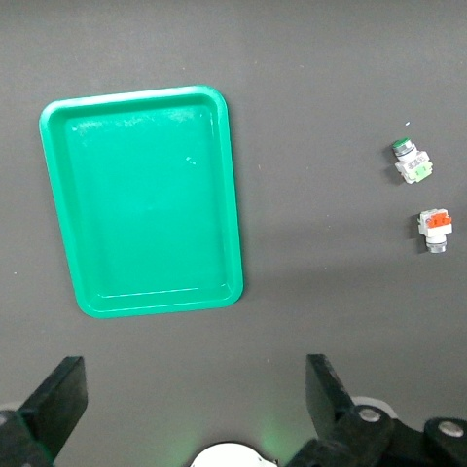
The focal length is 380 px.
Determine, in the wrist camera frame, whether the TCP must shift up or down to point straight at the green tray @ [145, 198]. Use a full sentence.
In the camera picture, the vertical way to aim at the green tray is up.
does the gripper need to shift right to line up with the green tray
No
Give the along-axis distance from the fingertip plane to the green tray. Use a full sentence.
In the pointing direction, the distance still to close between the jaws and the green tray is 16.5 inches.
